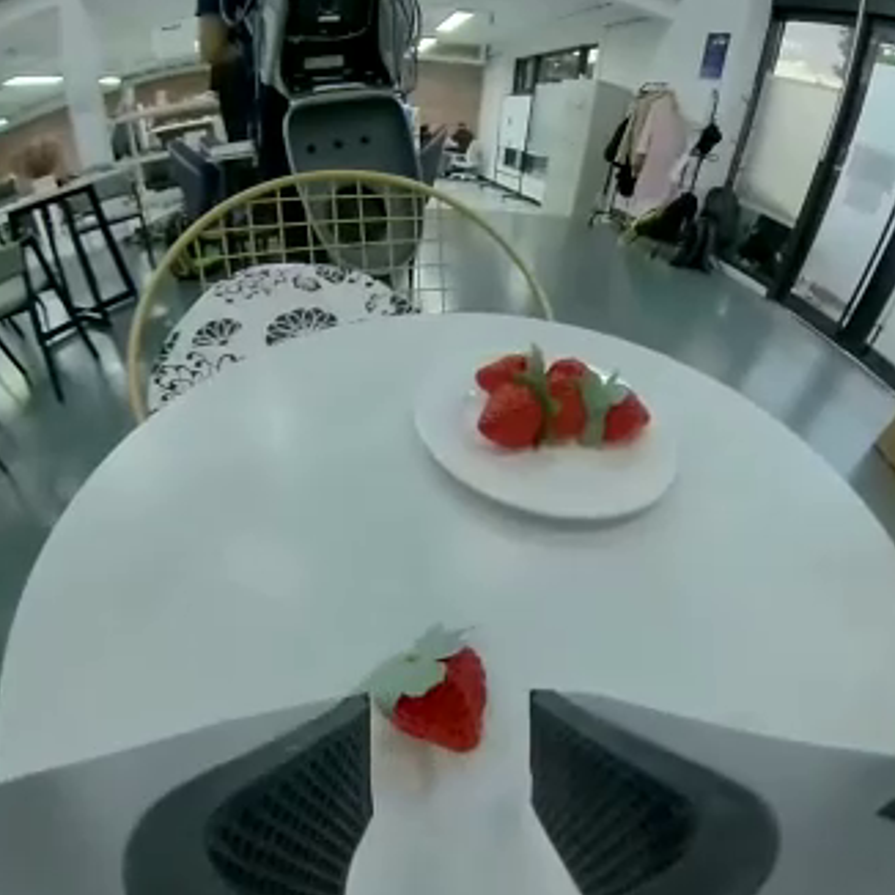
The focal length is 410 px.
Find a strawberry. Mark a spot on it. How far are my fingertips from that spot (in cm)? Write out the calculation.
Where the fingertips would meet: at (484, 687), depth ≈ 11.0 cm
Strawberry: at (432, 687), depth ≈ 12.0 cm
Ahead = object depth - fingertip depth = 12.0 - 11.0 = 1.0 cm
Right of the fingertips ≈ -1.5 cm
Down from the fingertips ≈ 0.5 cm
Total distance = √(ahead² + right² + down²) = √(1.0² + (-1.5)² + 0.5²) = 1.9 cm
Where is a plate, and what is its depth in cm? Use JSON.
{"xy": [561, 481], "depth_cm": 20.1}
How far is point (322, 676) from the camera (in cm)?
13.5
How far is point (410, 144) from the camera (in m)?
0.838
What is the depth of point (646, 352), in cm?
33.3
